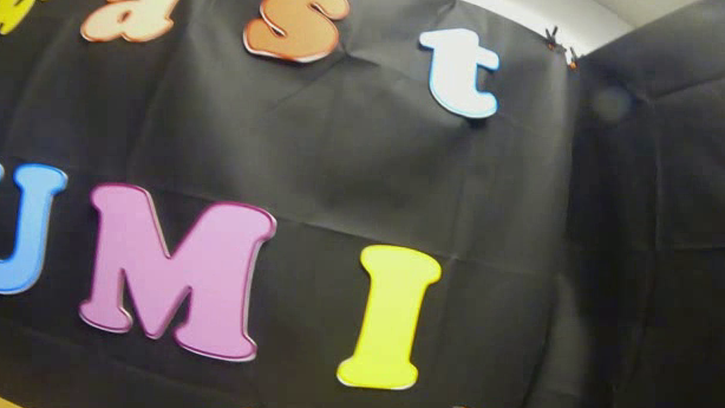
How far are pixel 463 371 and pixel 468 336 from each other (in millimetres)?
91

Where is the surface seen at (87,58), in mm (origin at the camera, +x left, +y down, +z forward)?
(601, -397, 621)

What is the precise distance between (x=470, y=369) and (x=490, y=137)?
0.593 m

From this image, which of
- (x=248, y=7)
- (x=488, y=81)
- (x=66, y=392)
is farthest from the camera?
(x=488, y=81)

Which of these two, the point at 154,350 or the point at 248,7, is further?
the point at 248,7

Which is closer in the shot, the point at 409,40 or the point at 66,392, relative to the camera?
the point at 66,392

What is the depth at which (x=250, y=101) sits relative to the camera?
70.3 centimetres

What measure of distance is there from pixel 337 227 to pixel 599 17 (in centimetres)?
170.5

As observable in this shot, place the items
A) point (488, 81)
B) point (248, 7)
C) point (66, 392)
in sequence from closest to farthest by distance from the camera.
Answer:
point (66, 392), point (248, 7), point (488, 81)

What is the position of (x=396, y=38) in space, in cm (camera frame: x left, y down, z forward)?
(-8.1, -45.6, 83.4)

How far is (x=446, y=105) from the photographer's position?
82.4 cm

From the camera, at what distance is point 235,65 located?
709mm

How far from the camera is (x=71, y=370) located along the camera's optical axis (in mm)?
539

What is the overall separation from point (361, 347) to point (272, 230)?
0.990ft

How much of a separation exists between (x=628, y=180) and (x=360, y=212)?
0.640 metres

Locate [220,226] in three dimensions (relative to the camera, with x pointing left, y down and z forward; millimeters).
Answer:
(256, 41, 646)

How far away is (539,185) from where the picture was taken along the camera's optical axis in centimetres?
84.7

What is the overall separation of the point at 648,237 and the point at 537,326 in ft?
1.155

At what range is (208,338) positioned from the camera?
61.1 centimetres

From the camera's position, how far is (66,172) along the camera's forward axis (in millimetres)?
588

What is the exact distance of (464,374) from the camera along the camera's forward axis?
70.9 cm

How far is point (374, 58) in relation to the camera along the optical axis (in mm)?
799
